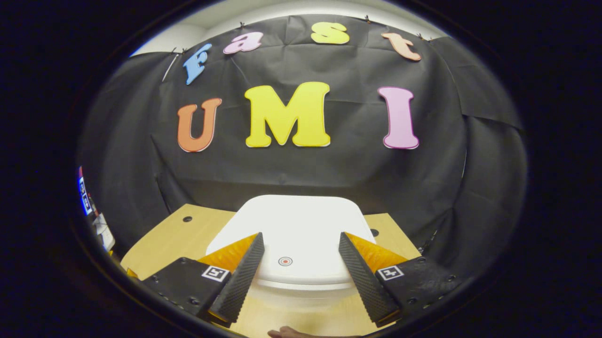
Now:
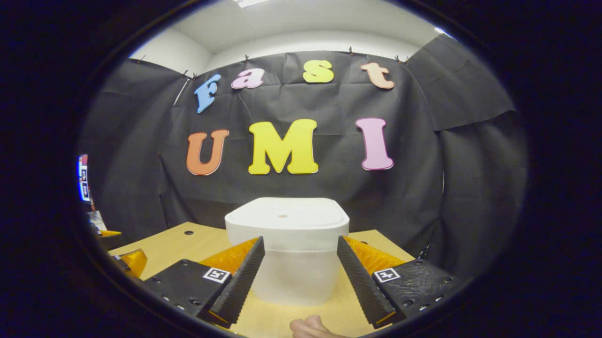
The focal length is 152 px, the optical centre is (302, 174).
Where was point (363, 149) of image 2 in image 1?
[385, 121]
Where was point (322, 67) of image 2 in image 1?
[335, 29]
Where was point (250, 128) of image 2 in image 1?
[246, 94]
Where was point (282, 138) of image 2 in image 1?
[285, 103]
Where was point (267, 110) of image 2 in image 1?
[266, 72]
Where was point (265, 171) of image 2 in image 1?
[266, 143]
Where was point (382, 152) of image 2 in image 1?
[407, 128]
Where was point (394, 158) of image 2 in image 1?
[419, 138]
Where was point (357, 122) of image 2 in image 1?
[380, 90]
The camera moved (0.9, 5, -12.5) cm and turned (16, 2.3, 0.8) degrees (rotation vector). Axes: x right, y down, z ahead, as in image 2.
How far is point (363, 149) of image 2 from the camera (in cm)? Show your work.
In image 1: (385, 121)
Lens distortion: too large to triangulate
Estimated depth ≈ 67.9 cm
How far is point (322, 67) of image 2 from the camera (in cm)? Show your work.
In image 1: (335, 29)
Lens distortion: too large to triangulate
Estimated depth ≈ 72.6 cm
